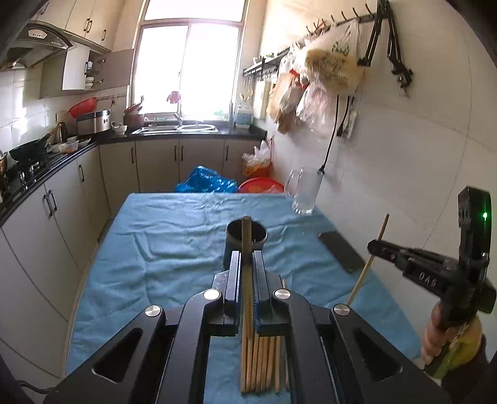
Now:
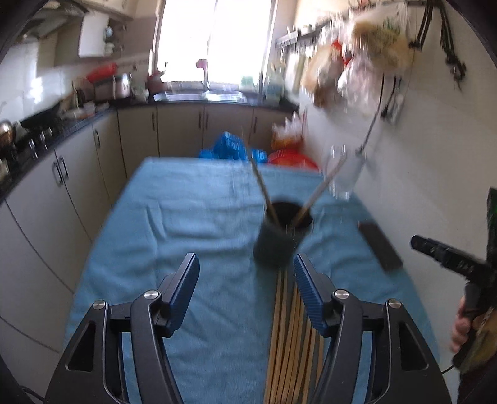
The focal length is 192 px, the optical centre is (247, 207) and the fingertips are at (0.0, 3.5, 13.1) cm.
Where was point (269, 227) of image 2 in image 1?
[234, 243]
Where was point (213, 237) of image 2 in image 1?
[190, 254]
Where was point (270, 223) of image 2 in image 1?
[234, 240]
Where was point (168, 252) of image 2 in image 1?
[154, 269]
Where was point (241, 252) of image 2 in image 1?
[214, 265]
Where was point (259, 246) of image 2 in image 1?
[227, 258]
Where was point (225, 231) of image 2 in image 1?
[199, 249]
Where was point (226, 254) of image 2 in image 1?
[202, 267]
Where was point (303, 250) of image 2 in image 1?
[265, 260]
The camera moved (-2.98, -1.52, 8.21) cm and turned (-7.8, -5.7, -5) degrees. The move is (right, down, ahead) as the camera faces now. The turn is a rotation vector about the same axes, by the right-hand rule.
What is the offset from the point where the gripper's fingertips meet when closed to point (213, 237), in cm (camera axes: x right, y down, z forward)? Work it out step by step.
In image 1: (190, 254)
Lens distortion: too large to triangulate
Depth by eye: about 35.8 cm
Right of the camera: about -6.5 cm
Down from the camera: about 5.7 cm
Offset = (right, down, depth) - fingertips = (-6.5, 5.7, 35.8) - (0.0, 3.5, 13.1) = (-6.5, 2.2, 22.7) cm
Would closing now pinch that exact spot? no
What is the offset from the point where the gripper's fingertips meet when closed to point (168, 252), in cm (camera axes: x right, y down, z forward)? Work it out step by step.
In image 1: (154, 269)
Lens distortion: too large to triangulate
Depth by eye: about 31.1 cm
Right of the camera: about -13.9 cm
Down from the camera: about 8.1 cm
Offset = (right, down, depth) - fingertips = (-13.9, 8.1, 31.1) - (0.0, 3.5, 13.1) = (-13.9, 4.6, 18.0) cm
Would closing now pinch that exact spot? no
